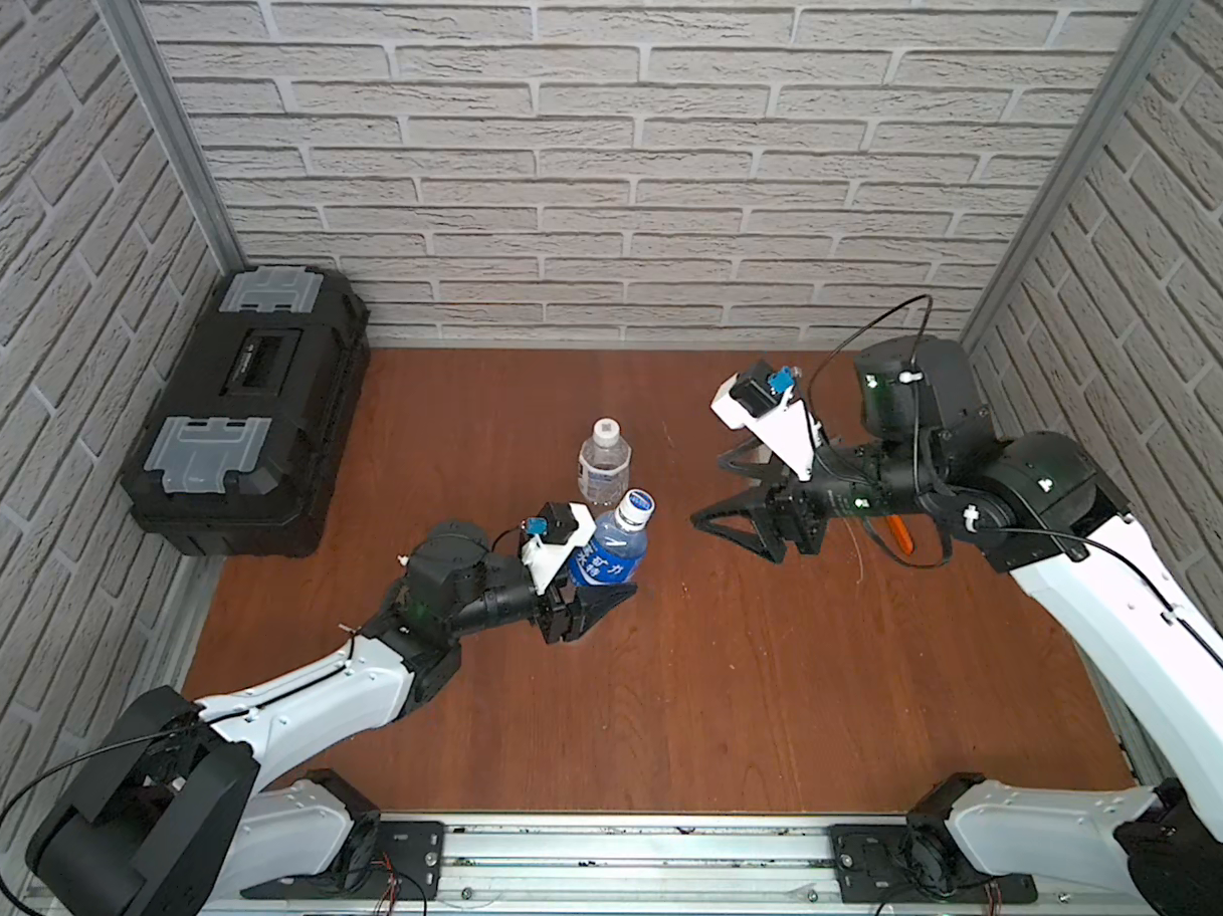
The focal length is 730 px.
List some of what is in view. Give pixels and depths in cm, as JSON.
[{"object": "clear labelled standing bottle", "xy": [605, 467], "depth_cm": 87.1}, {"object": "black plastic toolbox", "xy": [241, 450], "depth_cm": 87.0}]
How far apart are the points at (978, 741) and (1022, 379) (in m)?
0.561
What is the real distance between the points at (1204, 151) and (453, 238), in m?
0.928
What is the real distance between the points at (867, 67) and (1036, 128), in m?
0.257
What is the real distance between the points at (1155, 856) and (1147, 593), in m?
0.165
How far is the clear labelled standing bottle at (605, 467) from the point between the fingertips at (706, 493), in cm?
24.5
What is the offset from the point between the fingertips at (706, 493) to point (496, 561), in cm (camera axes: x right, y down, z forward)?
-18.4, 5.9, -0.4
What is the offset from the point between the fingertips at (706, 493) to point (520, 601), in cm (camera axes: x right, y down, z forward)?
-17.0, 11.1, 6.4
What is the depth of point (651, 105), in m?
0.947
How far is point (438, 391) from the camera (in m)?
1.173
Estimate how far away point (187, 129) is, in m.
0.952
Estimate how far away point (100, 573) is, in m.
0.844
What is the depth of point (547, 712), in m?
0.858
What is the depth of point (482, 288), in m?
1.185
